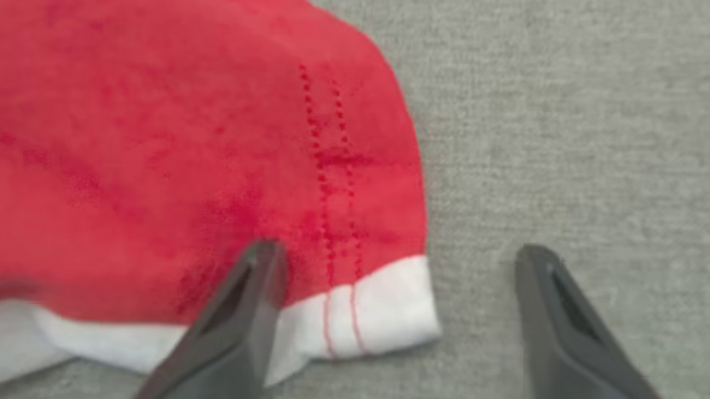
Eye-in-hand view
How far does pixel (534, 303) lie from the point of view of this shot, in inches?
approximately 3.4 in

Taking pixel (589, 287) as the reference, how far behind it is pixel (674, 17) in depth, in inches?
approximately 1.2 in

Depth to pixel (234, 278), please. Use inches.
approximately 3.6 in

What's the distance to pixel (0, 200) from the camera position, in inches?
approximately 3.8 in

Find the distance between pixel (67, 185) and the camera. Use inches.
approximately 3.9 in

